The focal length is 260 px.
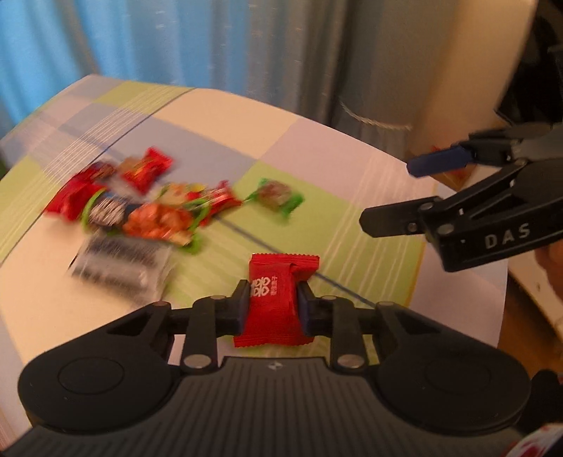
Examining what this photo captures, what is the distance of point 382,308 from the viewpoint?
90 millimetres

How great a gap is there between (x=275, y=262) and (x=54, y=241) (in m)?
0.215

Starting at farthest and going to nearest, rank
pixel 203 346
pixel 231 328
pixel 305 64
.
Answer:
pixel 305 64, pixel 231 328, pixel 203 346

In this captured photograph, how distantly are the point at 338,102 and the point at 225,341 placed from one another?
1.250 m

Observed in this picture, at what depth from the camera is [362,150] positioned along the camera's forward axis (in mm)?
269

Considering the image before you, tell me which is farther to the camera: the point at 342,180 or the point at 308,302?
the point at 342,180

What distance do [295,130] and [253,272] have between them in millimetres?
190

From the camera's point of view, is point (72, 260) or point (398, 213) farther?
point (72, 260)

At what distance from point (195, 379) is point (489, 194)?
0.411 ft

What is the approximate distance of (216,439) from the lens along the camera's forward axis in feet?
0.116

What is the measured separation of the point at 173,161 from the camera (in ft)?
0.822

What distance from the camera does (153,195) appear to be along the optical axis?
22.3 centimetres

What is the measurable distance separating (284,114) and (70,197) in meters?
0.256

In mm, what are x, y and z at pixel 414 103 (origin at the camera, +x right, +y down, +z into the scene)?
(617, -526, 961)

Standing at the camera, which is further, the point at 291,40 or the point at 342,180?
the point at 291,40

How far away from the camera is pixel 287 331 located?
5.25 inches

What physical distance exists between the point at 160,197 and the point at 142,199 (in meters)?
0.027

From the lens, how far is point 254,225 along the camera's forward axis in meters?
0.207

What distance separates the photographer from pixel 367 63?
865 mm

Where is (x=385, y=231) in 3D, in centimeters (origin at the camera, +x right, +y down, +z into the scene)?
(6.3, 0.5, 14.0)

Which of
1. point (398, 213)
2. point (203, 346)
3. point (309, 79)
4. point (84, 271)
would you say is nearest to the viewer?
point (203, 346)

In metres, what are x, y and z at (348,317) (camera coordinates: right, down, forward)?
(0.026, 0.033, 0.085)

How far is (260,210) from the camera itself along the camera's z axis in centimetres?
21.6
